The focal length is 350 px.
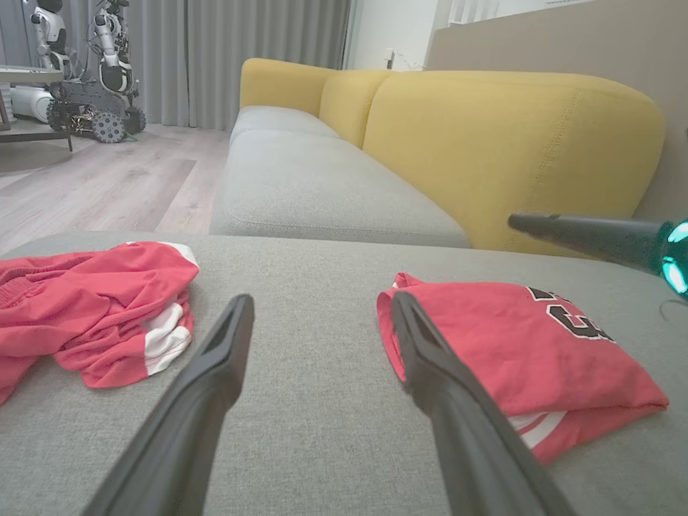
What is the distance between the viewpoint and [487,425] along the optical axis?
6.4 cm

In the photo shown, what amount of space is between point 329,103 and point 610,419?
8.092 feet

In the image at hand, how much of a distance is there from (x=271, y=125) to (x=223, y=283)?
1523mm

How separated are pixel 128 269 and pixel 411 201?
684mm

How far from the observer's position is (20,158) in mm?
1766

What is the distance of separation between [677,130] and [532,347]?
77.7cm

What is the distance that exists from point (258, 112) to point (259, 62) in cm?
67.8

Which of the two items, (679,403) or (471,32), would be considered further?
(471,32)

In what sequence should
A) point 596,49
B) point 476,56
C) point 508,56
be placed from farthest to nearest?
1. point 476,56
2. point 508,56
3. point 596,49

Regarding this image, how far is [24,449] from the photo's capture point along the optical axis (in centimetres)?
18.6

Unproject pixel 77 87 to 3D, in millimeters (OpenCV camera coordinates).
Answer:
(-1879, -1210, 2351)

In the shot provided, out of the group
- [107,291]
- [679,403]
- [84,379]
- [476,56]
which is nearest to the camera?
[84,379]

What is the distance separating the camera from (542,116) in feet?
2.340

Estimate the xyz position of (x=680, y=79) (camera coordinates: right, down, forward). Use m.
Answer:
(0.698, -0.372, 0.748)

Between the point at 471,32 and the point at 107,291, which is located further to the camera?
the point at 471,32

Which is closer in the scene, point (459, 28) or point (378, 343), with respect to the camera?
point (378, 343)

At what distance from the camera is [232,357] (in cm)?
8.1

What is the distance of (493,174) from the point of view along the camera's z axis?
81.1 cm

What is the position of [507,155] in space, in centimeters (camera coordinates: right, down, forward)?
(34.5, -21.7, 77.4)

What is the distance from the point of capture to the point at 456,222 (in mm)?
917

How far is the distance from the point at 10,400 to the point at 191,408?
0.821 feet

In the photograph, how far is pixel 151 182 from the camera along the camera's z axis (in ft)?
5.777

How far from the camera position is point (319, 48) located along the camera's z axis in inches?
132.68
